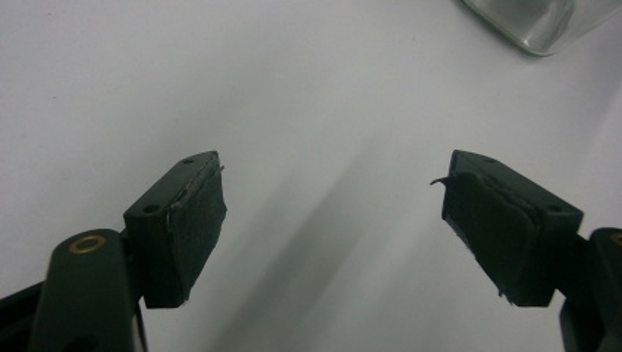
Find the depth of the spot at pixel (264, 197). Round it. 0.14 m.
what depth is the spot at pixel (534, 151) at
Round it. 0.17 m.
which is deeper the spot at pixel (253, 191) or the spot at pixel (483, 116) The spot at pixel (483, 116).
